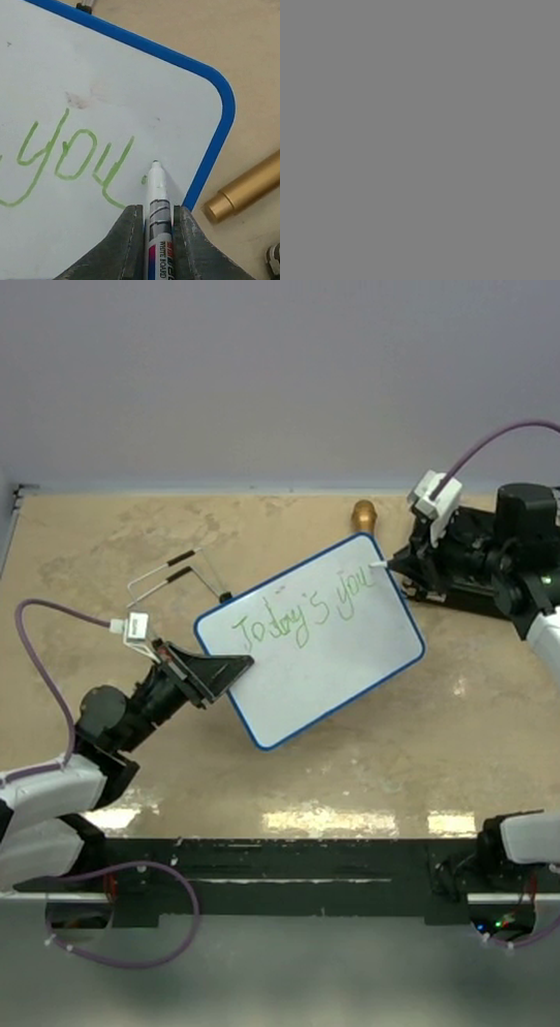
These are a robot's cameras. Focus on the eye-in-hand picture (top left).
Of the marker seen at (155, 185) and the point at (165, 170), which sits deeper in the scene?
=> The point at (165, 170).
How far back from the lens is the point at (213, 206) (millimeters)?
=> ~397 millimeters.
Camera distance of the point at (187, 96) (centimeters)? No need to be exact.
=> ~19 centimeters.
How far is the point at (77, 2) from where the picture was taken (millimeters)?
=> ~499 millimeters.
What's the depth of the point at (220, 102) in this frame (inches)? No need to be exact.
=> ~7 inches.
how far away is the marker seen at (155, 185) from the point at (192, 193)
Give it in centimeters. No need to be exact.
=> ~3 centimeters.
